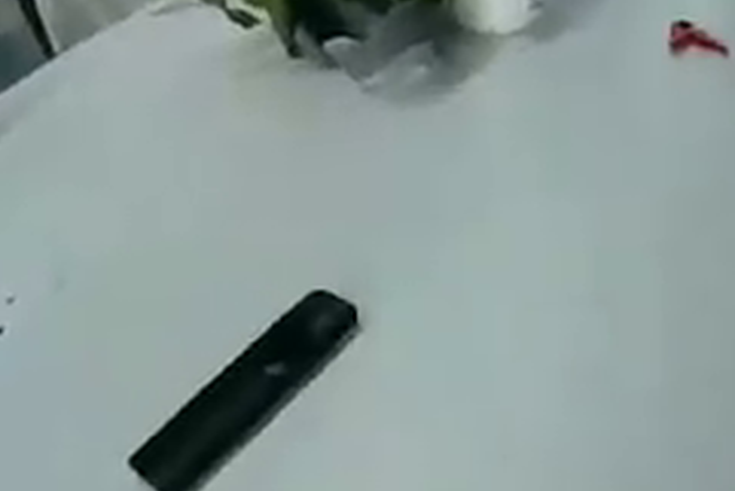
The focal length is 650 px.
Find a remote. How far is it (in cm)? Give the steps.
Location: (245, 391)
Edge pixels: (153, 487), (340, 299)
Size in the image = sqrt((340 - 153)^2 + (487 - 299)^2) = 265 px
Actual size: about 15.1 cm
Distance from the camera = focal length * actual size / size in the image = 650 * 15.1 / 265 = 37.0 cm
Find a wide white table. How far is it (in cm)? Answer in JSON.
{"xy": [584, 352], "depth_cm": 32.6}
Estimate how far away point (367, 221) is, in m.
0.44
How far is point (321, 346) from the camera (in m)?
0.36
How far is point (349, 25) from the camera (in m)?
0.60
